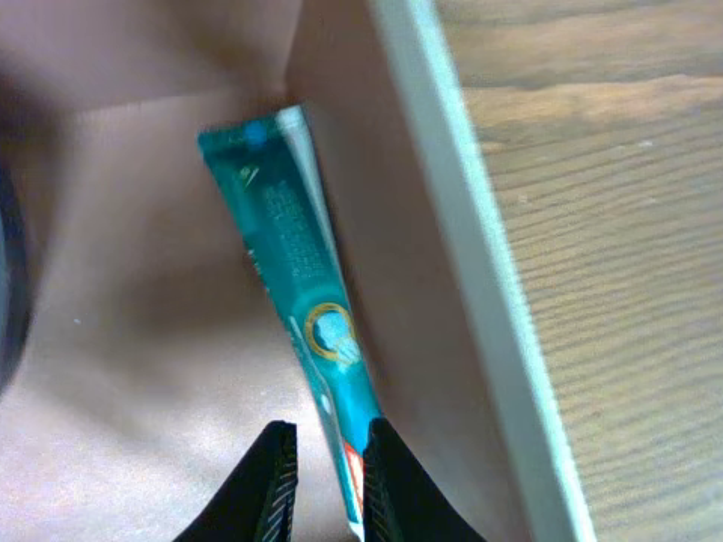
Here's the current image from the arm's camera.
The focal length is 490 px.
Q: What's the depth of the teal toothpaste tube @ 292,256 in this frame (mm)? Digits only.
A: 145
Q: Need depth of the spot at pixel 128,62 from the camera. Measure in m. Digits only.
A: 0.127
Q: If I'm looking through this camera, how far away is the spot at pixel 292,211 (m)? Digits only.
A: 0.147
